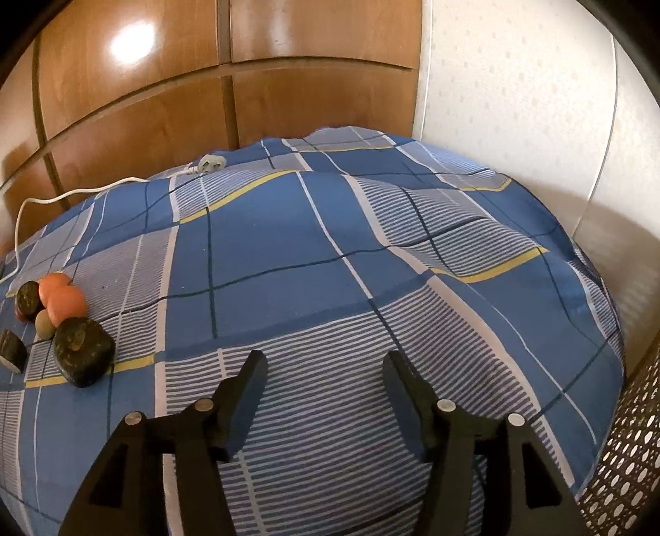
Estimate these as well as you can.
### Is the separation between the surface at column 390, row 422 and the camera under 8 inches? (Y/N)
Y

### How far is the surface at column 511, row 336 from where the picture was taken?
About 4.3 inches from the camera.

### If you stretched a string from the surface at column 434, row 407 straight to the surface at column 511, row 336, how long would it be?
approx 2.9 inches

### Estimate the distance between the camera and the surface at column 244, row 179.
I'd estimate 8.8 inches.

